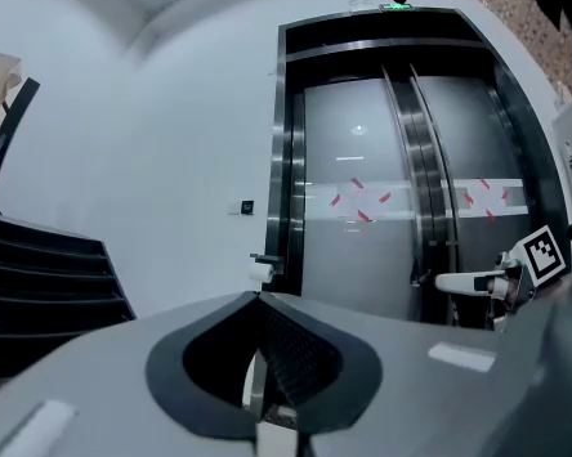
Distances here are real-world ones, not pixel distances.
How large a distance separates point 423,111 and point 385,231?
3.033ft

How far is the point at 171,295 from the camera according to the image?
1290 mm

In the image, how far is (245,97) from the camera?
1.38m

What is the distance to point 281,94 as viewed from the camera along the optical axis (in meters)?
1.23

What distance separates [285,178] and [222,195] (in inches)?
18.07

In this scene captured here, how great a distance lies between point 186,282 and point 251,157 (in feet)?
3.31

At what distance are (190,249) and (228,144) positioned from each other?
0.84 m

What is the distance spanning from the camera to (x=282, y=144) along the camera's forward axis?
116.4 cm

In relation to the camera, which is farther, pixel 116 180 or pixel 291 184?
pixel 116 180

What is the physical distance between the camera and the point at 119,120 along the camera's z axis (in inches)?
79.74

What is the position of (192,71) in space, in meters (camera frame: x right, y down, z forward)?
(-1.079, -1.876, 1.686)

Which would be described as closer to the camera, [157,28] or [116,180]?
[116,180]

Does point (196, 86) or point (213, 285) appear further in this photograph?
point (196, 86)

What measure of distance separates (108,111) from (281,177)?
11.540ft

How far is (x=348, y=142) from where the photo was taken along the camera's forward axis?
128.0 centimetres

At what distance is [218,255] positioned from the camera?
123.0cm

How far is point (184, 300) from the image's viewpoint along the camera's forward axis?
4.110 ft

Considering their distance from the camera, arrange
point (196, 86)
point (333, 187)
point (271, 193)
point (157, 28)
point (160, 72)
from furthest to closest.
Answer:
point (157, 28)
point (160, 72)
point (196, 86)
point (333, 187)
point (271, 193)

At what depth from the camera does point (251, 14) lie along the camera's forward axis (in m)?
1.65

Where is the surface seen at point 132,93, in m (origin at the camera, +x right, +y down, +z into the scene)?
(-2.501, -2.180, 2.092)

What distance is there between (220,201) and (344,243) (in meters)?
0.86

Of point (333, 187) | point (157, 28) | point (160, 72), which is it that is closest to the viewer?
point (333, 187)

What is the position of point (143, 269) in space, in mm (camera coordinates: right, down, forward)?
(-1193, 398, 1407)
